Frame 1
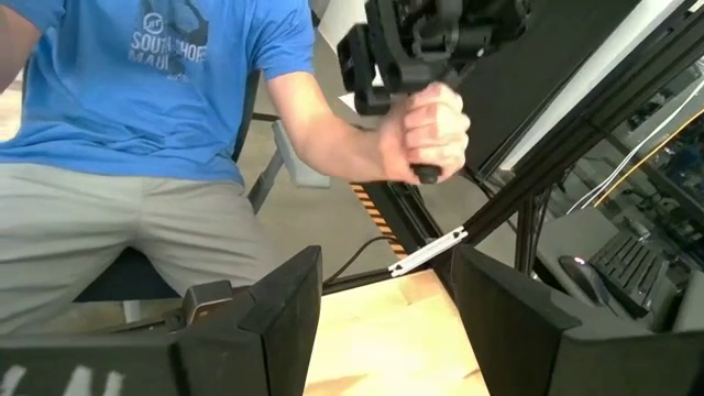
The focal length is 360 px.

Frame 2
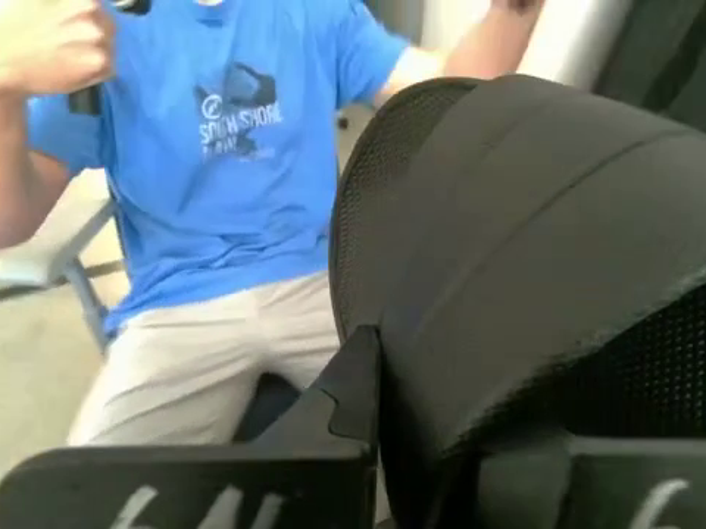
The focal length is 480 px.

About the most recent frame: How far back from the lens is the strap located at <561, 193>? 7.5 cm.
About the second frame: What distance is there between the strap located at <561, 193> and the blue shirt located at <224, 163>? 67.1 cm.
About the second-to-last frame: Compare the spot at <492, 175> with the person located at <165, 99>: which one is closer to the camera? The person located at <165, 99>.
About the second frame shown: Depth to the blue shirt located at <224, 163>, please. 69.4 cm.
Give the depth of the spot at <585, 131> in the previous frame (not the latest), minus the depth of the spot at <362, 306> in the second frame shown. 37.7 cm.
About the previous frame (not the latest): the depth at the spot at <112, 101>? 52.6 cm.
